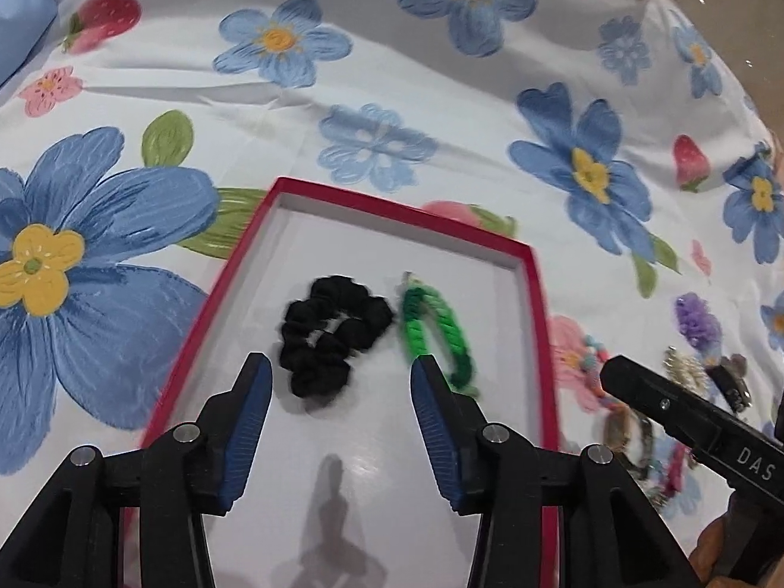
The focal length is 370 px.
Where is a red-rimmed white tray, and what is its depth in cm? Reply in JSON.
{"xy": [343, 549], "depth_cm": 14.3}
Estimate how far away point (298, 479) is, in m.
0.164
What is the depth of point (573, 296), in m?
0.279
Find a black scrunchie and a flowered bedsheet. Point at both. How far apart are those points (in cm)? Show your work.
Black scrunchie: at (320, 369), depth ≈ 18.9 cm
Flowered bedsheet: at (412, 42), depth ≈ 35.4 cm
Difference in the image plane ≈ 32.5 cm
Depth difference = 35.4 - 18.9 = 16.5 cm
Distance = √(difference in the image plane² + depth difference²) = √(32.5² + 16.5²) = 36.4 cm
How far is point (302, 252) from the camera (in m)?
0.259
